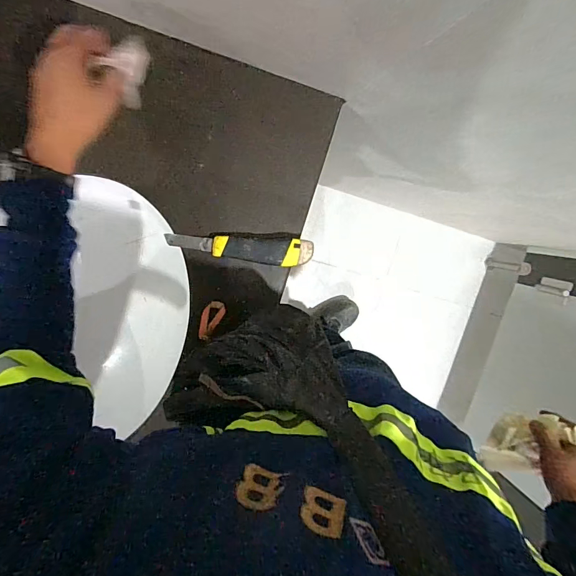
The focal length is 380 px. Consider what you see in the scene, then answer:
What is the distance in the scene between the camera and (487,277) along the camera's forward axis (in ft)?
5.300

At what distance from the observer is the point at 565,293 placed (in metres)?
1.302

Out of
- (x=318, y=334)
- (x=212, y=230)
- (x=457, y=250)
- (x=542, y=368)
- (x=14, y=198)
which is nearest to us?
(x=14, y=198)

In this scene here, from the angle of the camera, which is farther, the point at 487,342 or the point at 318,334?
the point at 487,342

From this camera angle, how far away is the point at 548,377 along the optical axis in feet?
4.359

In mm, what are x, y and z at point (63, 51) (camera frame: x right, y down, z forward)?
(-224, -237, 331)

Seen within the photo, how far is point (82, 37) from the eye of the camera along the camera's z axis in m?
0.340

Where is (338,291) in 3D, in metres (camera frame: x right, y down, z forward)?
(0.180, 0.006, 1.483)

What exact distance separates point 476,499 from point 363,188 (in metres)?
1.234

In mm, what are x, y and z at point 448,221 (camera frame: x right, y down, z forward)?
(543, -239, 1374)

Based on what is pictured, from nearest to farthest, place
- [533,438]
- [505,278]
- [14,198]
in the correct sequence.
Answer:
[14,198] → [533,438] → [505,278]

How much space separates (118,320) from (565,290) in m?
1.323

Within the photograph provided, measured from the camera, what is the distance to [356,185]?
1.418 metres

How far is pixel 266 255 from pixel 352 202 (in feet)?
3.116

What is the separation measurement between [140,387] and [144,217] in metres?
0.312

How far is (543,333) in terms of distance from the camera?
4.434 ft

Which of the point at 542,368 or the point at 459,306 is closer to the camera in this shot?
the point at 542,368

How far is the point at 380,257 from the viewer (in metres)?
1.475

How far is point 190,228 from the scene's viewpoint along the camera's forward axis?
53.8 cm

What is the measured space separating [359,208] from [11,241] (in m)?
1.234

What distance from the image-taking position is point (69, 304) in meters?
0.382

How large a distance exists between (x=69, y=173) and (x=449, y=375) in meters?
1.654

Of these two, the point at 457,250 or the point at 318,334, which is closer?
the point at 318,334
